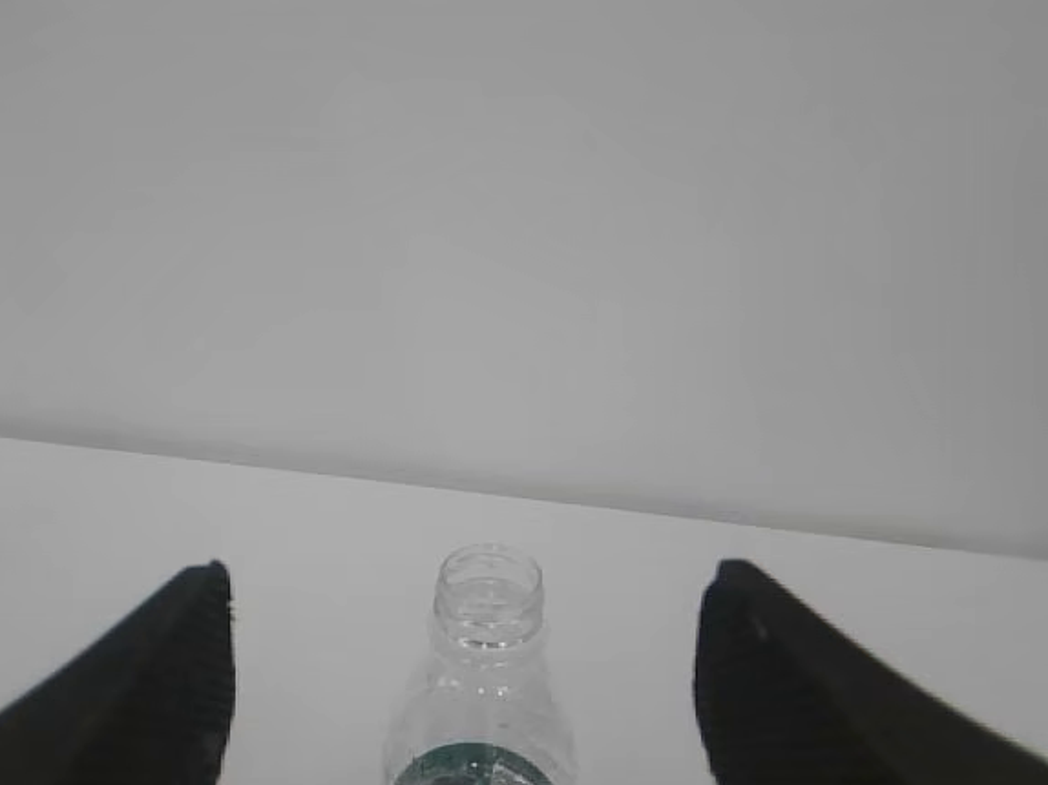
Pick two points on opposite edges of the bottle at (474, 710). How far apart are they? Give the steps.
True size ≈ 4.7 cm
Edge pixels: (400, 710), (559, 710)
Size in pixels = 559 − 400 = 159 px
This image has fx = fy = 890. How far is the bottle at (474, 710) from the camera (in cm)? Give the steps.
Distance from the camera = focal length × true size ÷ size in pixels = 890 × 4.7 ÷ 159 = 26.3 cm
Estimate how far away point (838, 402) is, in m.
0.54
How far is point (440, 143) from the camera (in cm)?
48.7
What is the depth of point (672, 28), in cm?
44.4
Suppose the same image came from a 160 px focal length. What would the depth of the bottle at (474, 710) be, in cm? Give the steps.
Distance from the camera = focal length × true size ÷ size in pixels = 160 × 4.7 ÷ 159 = 4.7 cm
